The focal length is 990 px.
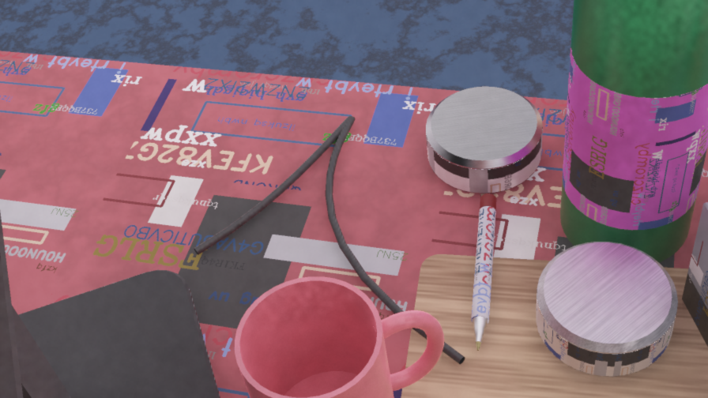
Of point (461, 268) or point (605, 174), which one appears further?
point (461, 268)

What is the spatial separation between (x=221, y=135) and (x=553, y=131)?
0.859 ft

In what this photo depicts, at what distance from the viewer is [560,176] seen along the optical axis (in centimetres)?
72.5

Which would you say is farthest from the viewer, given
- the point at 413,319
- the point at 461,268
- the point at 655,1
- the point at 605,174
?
the point at 461,268

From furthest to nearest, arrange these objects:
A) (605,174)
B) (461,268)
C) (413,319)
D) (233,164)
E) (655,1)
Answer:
(233,164) → (461,268) → (605,174) → (413,319) → (655,1)

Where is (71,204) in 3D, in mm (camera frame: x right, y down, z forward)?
(-218, 4, 763)

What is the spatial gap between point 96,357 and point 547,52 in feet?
5.47

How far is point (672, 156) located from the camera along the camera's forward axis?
58.5 cm

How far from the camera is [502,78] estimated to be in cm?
211.5

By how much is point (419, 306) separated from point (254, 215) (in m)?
0.15

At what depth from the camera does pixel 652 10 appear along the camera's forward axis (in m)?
0.51

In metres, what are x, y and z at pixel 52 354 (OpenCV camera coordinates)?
(-0.201, 0.104, 0.659)

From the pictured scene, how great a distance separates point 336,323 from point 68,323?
0.668ft

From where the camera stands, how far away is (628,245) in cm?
63.6

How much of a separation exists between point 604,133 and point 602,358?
5.29 inches

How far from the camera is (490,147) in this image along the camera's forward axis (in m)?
0.70

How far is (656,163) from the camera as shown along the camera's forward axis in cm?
58.7

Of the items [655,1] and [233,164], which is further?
[233,164]

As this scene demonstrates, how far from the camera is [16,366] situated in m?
0.49

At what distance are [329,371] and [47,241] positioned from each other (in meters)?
0.25

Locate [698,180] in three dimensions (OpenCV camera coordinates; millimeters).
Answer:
(218, -12, 626)

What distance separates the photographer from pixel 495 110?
72.8 centimetres
